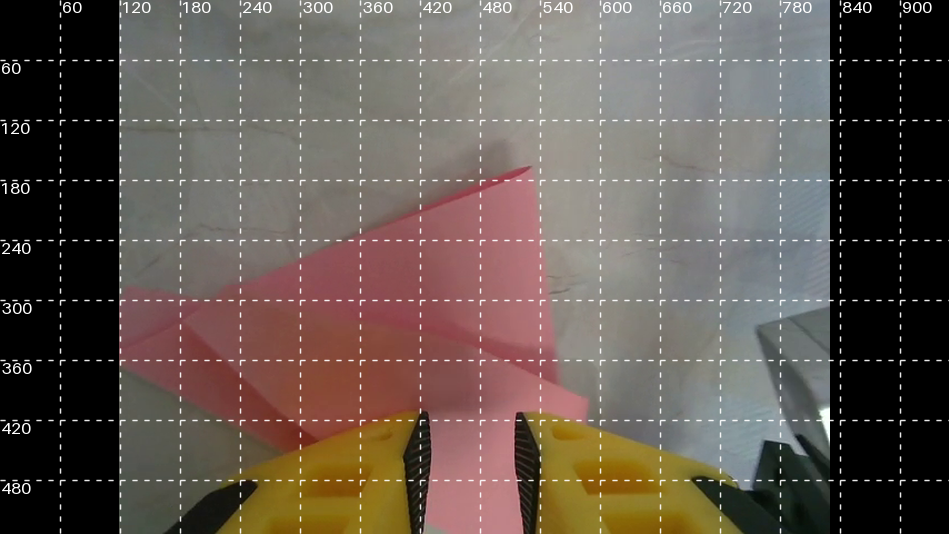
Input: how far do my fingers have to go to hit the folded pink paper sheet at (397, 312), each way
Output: left 16mm, then up 24mm, then forward 11mm
